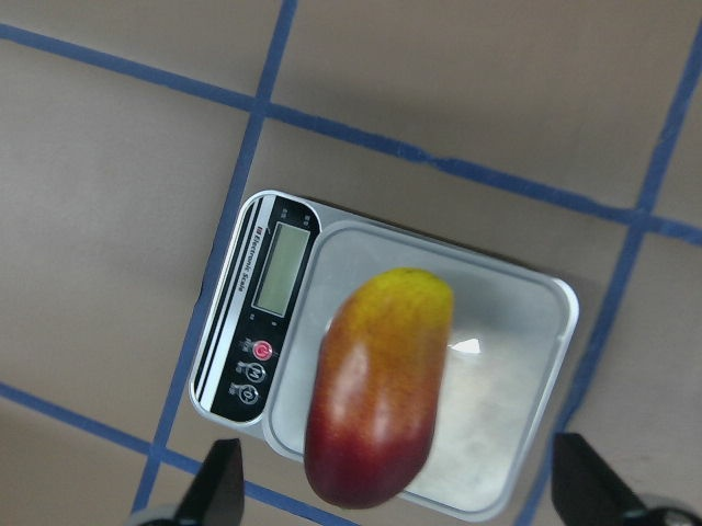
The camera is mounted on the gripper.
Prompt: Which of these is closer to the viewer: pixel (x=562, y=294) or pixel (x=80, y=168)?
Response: It's pixel (x=562, y=294).

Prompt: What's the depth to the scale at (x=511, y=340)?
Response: The camera is 12.1 inches from the scale at (x=511, y=340).

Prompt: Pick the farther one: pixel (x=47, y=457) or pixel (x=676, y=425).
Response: Pixel (x=47, y=457) is more distant.

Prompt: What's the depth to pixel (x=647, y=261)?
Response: Depth: 12.4 inches.

